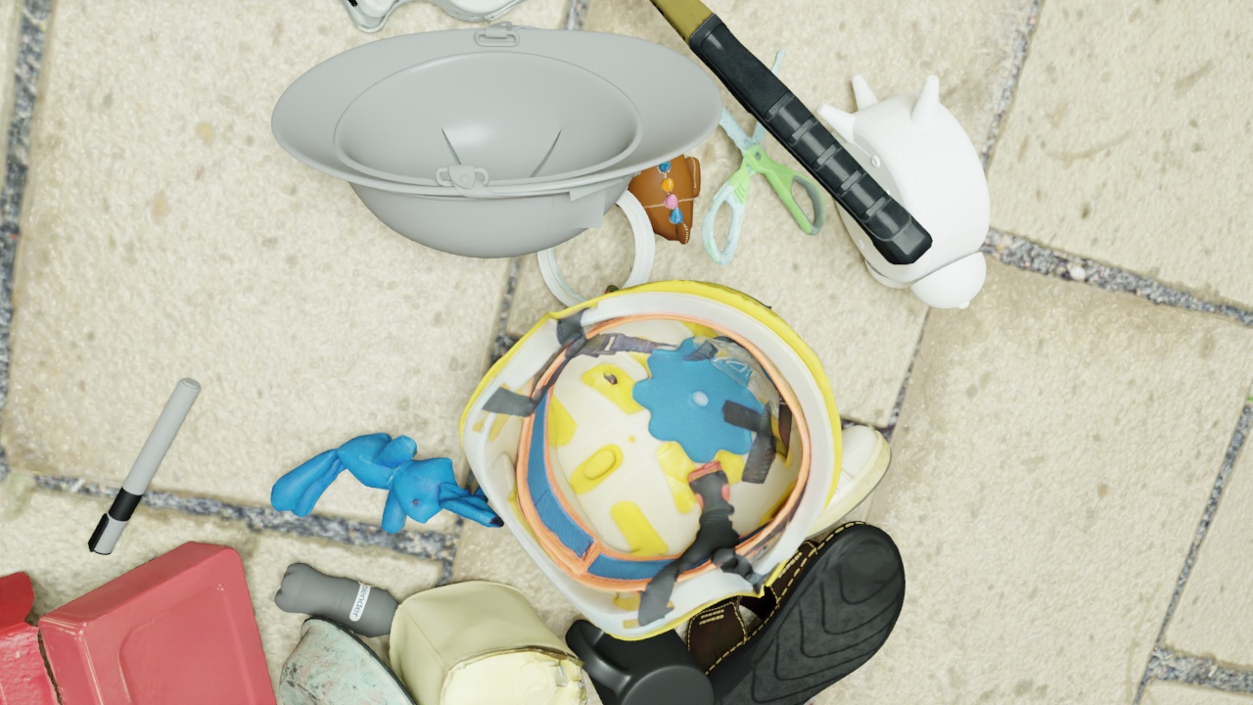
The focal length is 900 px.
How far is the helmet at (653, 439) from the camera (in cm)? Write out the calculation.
Edge pixels: (546, 313), (781, 569)
True size ≈ 22.4 cm
Size in the image = √((781 − 546)² + (569 − 313)²) = 348 px
Depth = focal length × true size / size in the image = 900 × 22.4 / 348 = 57.9 cm
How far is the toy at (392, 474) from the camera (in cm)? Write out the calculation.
Edge pixels: (271, 489), (502, 520)
True size ≈ 16.7 cm
Size in the image = √((502 − 271)² + (520 − 489)²) = 233 px
Depth = focal length × true size / size in the image = 900 × 16.7 / 233 = 64.5 cm
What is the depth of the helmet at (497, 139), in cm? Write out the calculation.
Edge pixels: (272, 120), (719, 120)
True size ≈ 28.9 cm
Size in the image = 719 − 272 = 447 px
Depth = focal length × true size / size in the image = 900 × 28.9 / 447 = 58.2 cm
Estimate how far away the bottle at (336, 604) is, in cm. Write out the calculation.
Edge pixels: (281, 583), (393, 618)
True size ≈ 8.8 cm
Size in the image = √((393 − 281)² + (618 − 583)²) = 117 px
Depth = focal length × true size / size in the image = 900 × 8.8 / 117 = 67.7 cm
